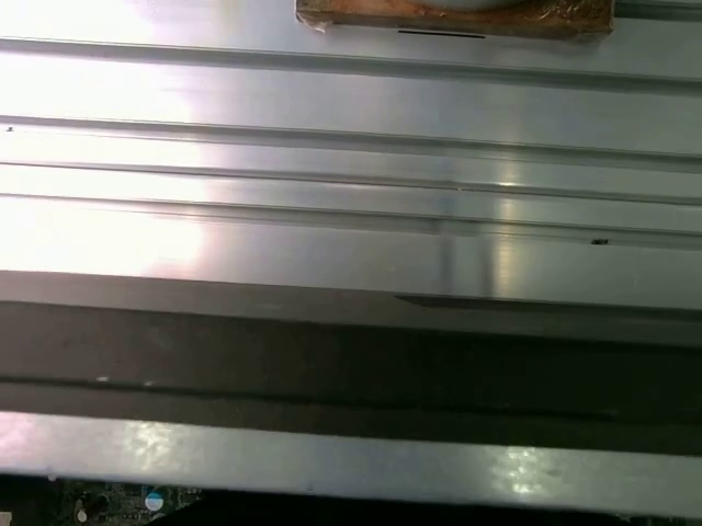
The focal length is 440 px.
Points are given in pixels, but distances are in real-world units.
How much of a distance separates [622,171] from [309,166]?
0.163 meters

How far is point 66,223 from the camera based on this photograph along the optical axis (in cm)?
22.7

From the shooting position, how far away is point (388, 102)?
0.223m

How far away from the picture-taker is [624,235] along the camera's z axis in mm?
227

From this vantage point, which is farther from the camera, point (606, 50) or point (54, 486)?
point (606, 50)

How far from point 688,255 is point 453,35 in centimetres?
16.9

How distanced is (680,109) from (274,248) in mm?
224

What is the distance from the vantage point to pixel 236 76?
22.3 centimetres

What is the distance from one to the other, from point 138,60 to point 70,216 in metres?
0.089

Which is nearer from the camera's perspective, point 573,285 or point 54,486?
point 54,486

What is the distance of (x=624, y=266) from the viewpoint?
0.743 ft

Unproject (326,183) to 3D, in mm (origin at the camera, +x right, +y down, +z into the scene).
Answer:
(-12, -44, 226)

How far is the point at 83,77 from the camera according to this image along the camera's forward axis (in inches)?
8.79

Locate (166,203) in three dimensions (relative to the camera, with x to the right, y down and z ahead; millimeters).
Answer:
(-95, -34, 226)

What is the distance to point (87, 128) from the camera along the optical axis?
0.736 feet

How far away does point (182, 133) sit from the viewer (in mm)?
224

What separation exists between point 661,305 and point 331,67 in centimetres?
21.3

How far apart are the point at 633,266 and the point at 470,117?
0.116 m

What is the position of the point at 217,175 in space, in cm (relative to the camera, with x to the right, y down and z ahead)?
(-6.8, -4.8, 22.6)

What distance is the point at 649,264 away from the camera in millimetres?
227

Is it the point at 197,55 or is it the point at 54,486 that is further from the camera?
the point at 197,55
